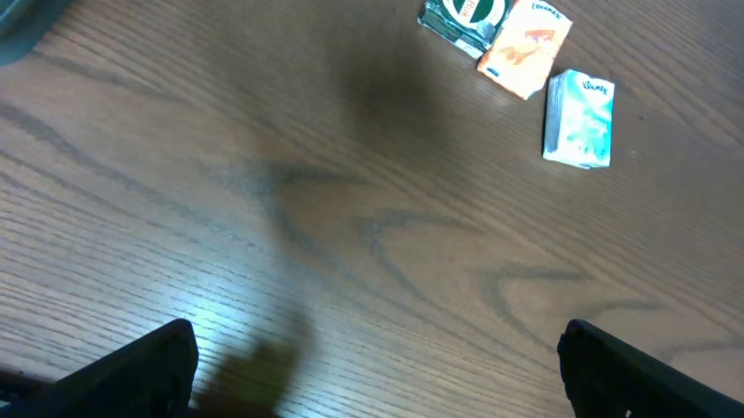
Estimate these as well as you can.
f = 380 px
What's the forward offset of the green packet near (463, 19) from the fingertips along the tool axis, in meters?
0.25 m
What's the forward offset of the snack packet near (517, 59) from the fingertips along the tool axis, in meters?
0.25 m
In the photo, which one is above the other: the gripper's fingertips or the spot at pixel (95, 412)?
the gripper's fingertips
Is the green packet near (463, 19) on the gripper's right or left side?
right
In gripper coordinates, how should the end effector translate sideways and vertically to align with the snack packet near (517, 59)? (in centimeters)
right 12 cm, up 5 cm
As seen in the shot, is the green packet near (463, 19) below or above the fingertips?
above
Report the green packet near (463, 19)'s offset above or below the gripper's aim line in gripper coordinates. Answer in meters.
up 0.08 m
